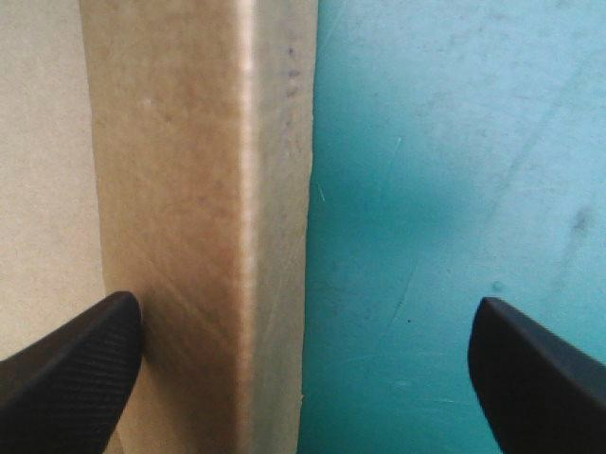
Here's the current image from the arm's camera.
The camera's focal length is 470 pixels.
Q1. How far from the camera would you say the teal-green cover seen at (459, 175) is?
A1. Maybe 173 millimeters.

Q2. Please report the left/right offset of the teal-green cover from the gripper.
A2. It comes to 57 millimeters to the right.

Q3. How much do I need to move up or down, in my own frame, to center the gripper on the teal-green cover?
A3. Target offset 22 millimeters up.

